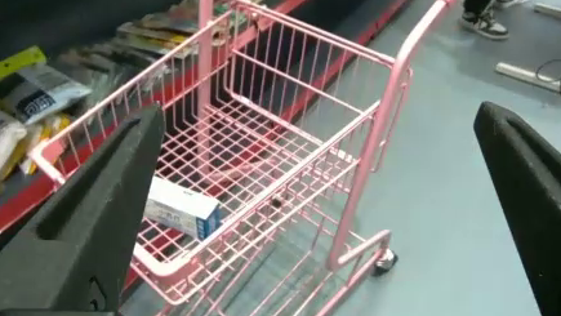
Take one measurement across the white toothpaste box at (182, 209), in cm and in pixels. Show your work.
True span ≈ 5.8 cm
Edges: (176, 228), (190, 189)
Span in pixels = √((190 − 176)² + (228 − 189)²) = 41 px
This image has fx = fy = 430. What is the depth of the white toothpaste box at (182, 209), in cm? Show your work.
Depth = focal length × true span / span in pixels = 430 × 5.8 / 41 = 60.8 cm
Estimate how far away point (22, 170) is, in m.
0.856
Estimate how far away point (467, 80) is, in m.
1.773
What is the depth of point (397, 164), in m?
1.475
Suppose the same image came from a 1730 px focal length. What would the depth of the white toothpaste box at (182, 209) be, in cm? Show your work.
Depth = focal length × true span / span in pixels = 1730 × 5.8 / 41 = 244.7 cm
